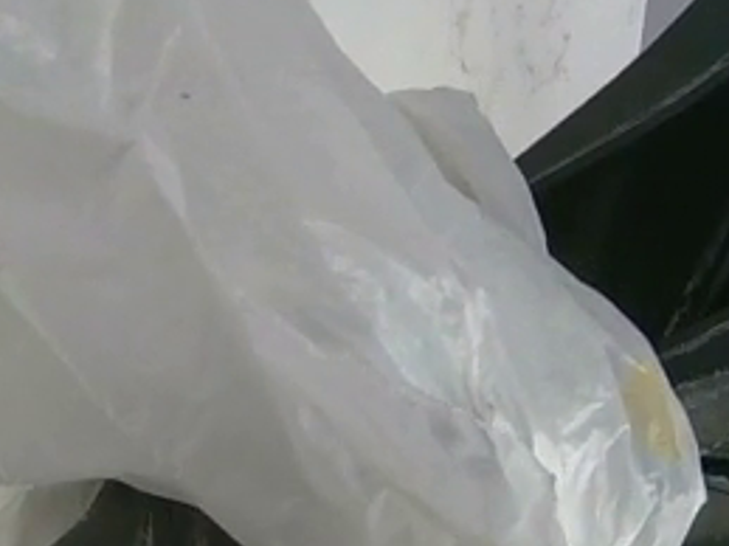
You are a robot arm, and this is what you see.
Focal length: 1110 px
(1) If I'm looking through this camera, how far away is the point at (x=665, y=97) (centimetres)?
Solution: 16.6
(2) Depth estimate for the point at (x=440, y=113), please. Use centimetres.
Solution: 13.9
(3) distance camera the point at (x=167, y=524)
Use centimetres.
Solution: 10.8
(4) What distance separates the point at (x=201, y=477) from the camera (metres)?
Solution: 0.100
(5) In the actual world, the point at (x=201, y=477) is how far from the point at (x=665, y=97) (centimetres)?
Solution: 9.7
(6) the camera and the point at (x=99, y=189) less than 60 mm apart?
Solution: No
